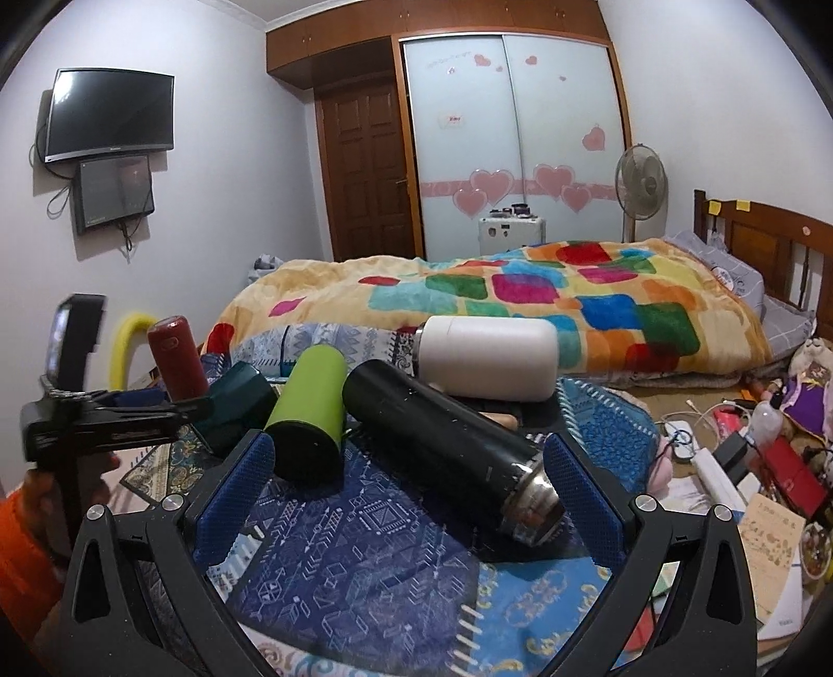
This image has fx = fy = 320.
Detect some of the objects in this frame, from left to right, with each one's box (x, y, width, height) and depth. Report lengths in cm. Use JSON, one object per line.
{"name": "red can", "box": [147, 316, 61, 86], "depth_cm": 30.0}
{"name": "colorful blanket", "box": [206, 239, 565, 135], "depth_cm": 58.6}
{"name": "green cylindrical bottle", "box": [265, 344, 82, 140], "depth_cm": 21.5}
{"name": "black thermos bottle", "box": [343, 360, 221, 185], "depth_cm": 16.3}
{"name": "white cylindrical bottle", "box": [414, 316, 145, 86], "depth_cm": 27.2}
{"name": "blue patterned pouch", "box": [557, 378, 102, 115], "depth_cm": 30.5}
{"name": "electric fan", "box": [615, 144, 52, 77], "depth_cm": 115.7}

